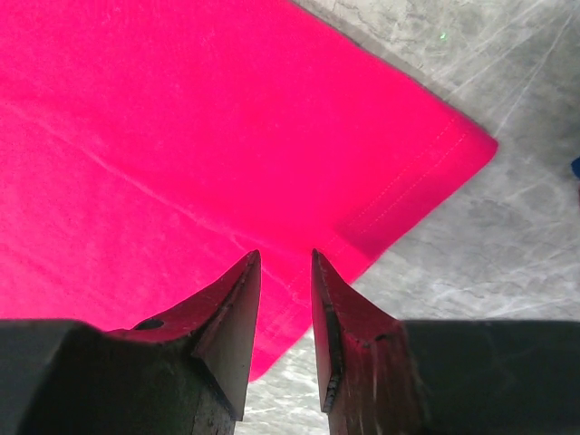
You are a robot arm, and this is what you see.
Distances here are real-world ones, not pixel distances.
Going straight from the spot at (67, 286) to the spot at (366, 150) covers 23.5 centimeters.
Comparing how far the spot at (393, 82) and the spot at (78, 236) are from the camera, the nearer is the spot at (393, 82).
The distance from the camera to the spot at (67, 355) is 3.3 centimeters.
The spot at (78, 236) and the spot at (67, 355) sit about 22.6 centimeters from each other.
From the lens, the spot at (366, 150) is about 15.5 centimeters away.
